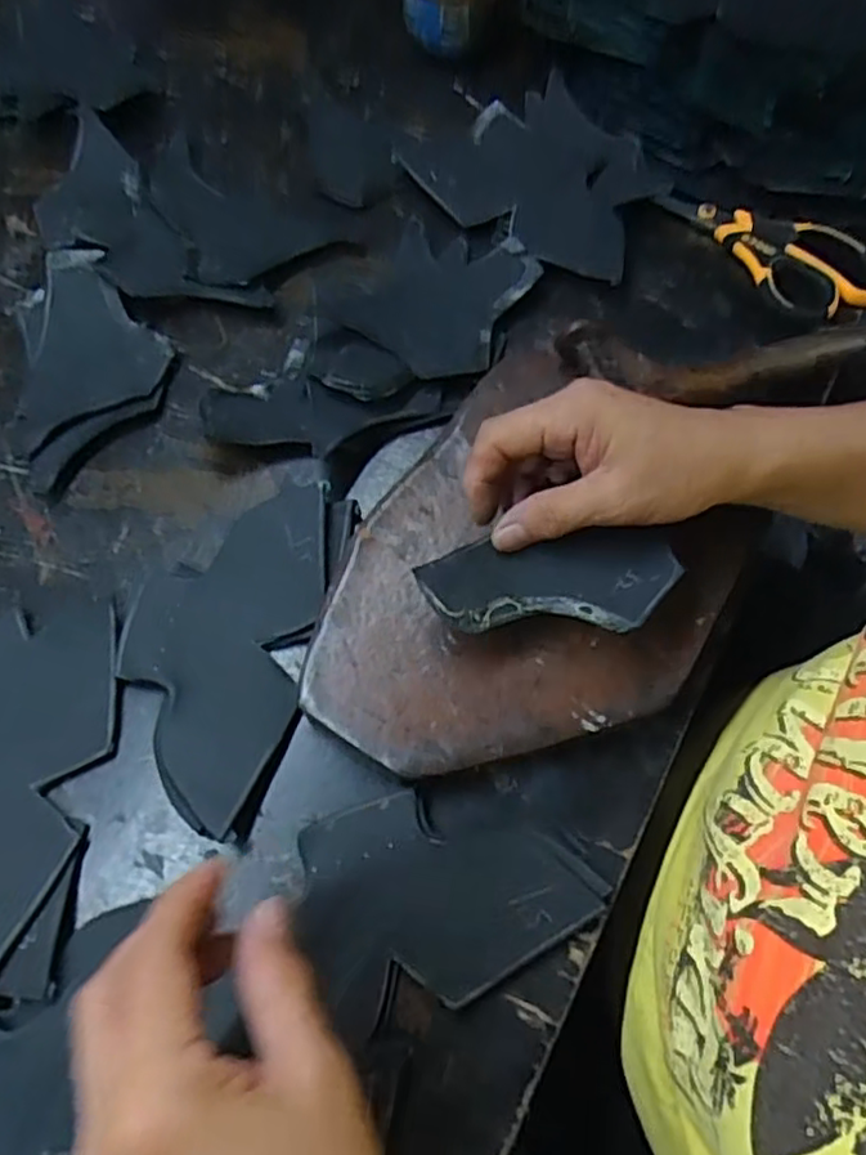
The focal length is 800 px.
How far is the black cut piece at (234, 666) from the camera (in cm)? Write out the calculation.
Edges: (304, 485), (213, 841)
Physical size: about 18.1 cm
Apparent size = sqrt((304 - 213)^2 + (841 - 485)^2) = 367 px
Depth = focal length * physical size / apparent size = 800 * 18.1 / 367 = 39.5 cm
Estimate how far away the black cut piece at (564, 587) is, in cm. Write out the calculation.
Edges: (413, 574), (683, 574)
Physical size: about 12.4 cm
Apparent size = 683 - 413 = 270 px
Depth = focal length * physical size / apparent size = 800 * 12.4 / 270 = 36.7 cm
